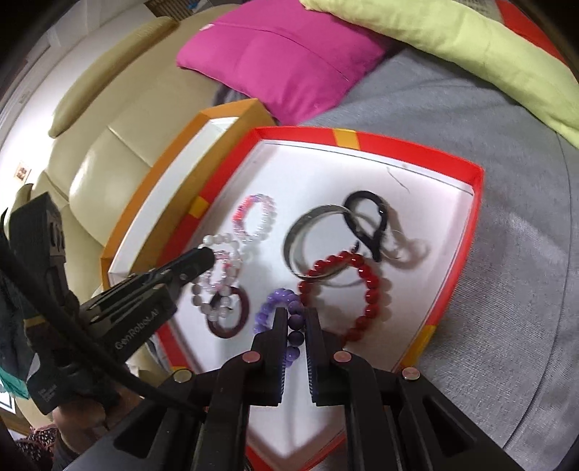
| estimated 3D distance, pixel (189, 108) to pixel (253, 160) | 27.7 centimeters. |
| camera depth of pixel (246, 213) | 22.6 centimeters. |
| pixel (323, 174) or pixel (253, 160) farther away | Pixel (253, 160). |
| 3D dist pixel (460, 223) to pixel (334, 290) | 10.3 centimeters. |
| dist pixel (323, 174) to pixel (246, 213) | 8.9 centimeters. |
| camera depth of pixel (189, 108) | 36.4 centimeters. |
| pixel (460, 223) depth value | 12.3 centimeters. |
